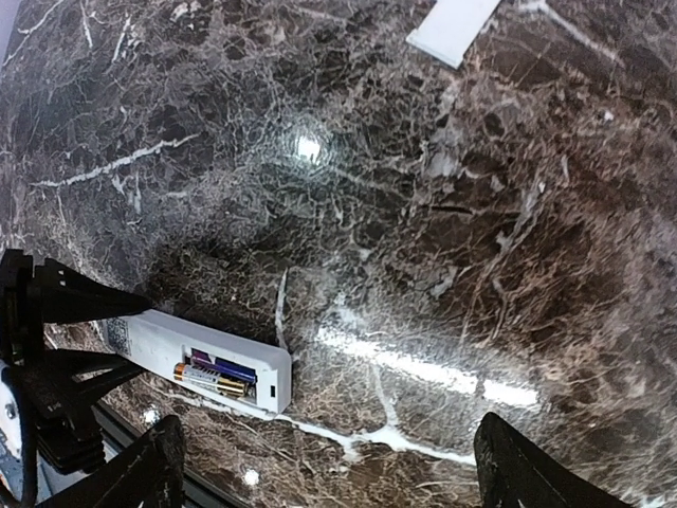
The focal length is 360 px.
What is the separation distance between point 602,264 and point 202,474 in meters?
0.29

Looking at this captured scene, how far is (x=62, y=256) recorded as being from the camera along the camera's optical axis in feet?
0.92

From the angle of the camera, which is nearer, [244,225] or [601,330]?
[601,330]

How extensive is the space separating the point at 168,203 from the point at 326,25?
0.14 m

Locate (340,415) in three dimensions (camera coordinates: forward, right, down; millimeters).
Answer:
(176, 6, 83)

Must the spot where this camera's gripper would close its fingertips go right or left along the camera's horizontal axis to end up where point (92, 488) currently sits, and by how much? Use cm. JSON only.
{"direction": "left", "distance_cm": 5.0}

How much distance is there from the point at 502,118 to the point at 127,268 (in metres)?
0.25

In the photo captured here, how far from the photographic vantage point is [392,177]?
0.502 ft

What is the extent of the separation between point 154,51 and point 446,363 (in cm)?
26.3

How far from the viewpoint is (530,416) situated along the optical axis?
0.14m

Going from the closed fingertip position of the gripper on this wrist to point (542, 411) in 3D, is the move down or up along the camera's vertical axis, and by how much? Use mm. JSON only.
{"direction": "down", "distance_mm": 19}

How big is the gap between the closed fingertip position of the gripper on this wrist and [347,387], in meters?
0.08

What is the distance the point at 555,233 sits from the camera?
0.13 metres

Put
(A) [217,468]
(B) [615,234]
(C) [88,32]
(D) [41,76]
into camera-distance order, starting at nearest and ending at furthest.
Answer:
(B) [615,234] → (A) [217,468] → (C) [88,32] → (D) [41,76]

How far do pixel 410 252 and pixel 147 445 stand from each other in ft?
0.40

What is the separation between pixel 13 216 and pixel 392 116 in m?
0.47

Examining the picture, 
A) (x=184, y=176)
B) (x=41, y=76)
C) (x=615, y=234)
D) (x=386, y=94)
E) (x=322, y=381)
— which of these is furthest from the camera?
(x=41, y=76)

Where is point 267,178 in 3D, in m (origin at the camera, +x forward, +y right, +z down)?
(0.178, -0.031, -0.039)

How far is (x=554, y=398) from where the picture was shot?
0.433ft

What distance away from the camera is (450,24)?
133 mm

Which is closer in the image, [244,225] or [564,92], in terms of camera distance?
[564,92]

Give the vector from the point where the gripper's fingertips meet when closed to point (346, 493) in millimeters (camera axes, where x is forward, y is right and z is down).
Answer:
(87, 10, 87)

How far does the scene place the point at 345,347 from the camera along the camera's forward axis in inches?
6.72

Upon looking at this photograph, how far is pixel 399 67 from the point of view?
0.14 meters

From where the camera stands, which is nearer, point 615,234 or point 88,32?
point 615,234

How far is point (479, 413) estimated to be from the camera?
0.482 ft

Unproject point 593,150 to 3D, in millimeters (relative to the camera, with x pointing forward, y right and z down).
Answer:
(116, 108, -43)
